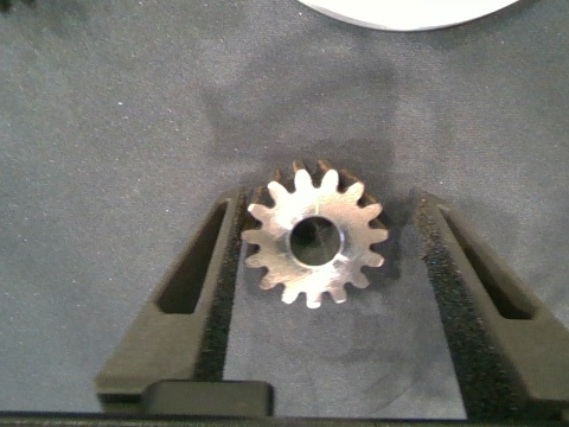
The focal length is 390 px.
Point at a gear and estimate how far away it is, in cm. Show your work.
Position in the image: (315, 235)
Opposite edges: (262, 204), (361, 266)
Apparent span = √((361 - 262)² + (266 - 204)²) = 117 px
Real span ≈ 3.4 cm
Distance from the camera = focal length × real span / apparent span = 390 × 3.4 / 117 = 11.3 cm
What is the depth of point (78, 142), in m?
0.123
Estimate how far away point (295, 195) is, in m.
0.107
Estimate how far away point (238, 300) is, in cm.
14.1
